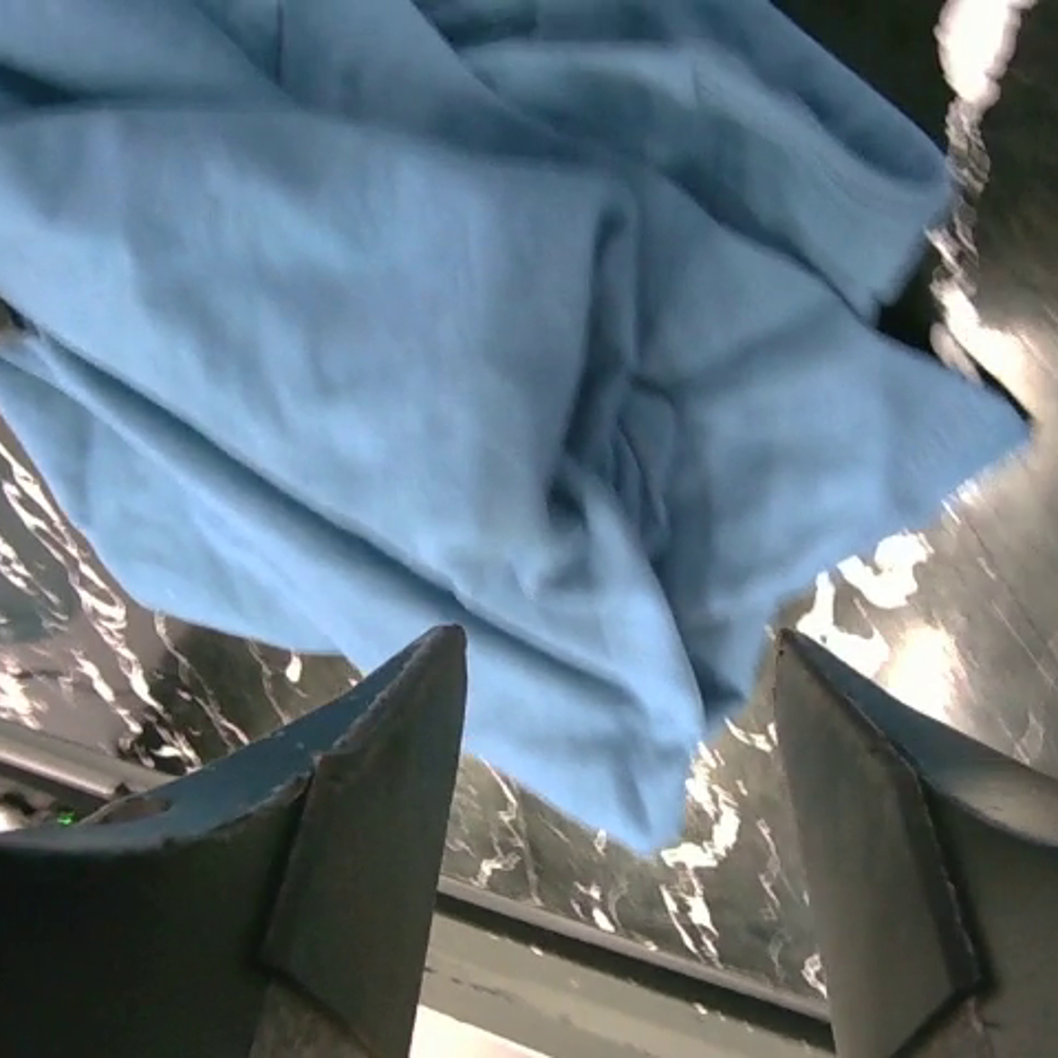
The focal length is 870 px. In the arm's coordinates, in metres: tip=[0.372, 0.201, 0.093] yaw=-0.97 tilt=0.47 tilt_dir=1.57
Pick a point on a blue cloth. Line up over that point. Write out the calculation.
Blue cloth: pixel (446, 309)
Spot straight below the gripper: (728, 464)
Offset right in the image ≈ -0.048 m
Offset up in the image ≈ 0.043 m
Image right, in the arm's axes = (cos(yaw), sin(yaw)) = (cos(-0.97), sin(-0.97)) = (0.565, -0.825)
Image up, in the arm's axes = (-sin(yaw), cos(yaw)) = (0.825, 0.565)
Move = offset right · image right + offset up · image up = -0.048 · (0.565, -0.825) + 0.043 · (0.825, 0.565) = (0.008, 0.064) m
Target = tip + move = (0.372, 0.201) + (0.008, 0.064) = (0.380, 0.265) m
Distance to move = √(0.008² + 0.064²) = 0.064 m
Lined up to begin with (within 0.02 m)? 0.064 ≥ 0.02, so no
